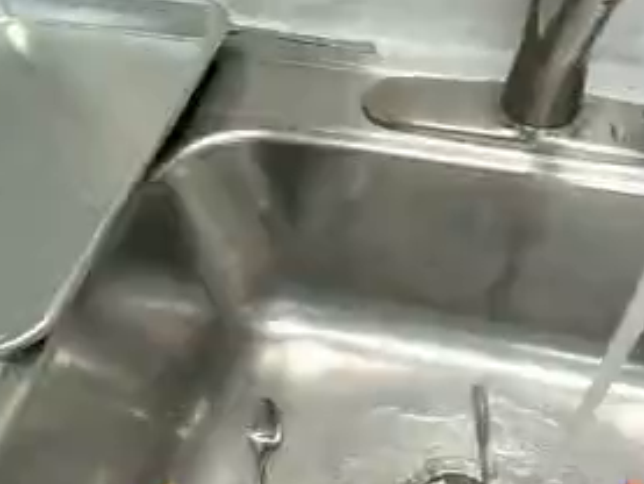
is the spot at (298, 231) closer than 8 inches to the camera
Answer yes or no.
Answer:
No
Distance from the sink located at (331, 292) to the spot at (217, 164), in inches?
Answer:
The actual distance between the spot at (217, 164) and the sink located at (331, 292) is close to 6.2 inches.
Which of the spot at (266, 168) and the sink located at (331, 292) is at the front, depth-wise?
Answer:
Checking the spot at (266, 168) against the sink located at (331, 292), the one with less depth is the spot at (266, 168).
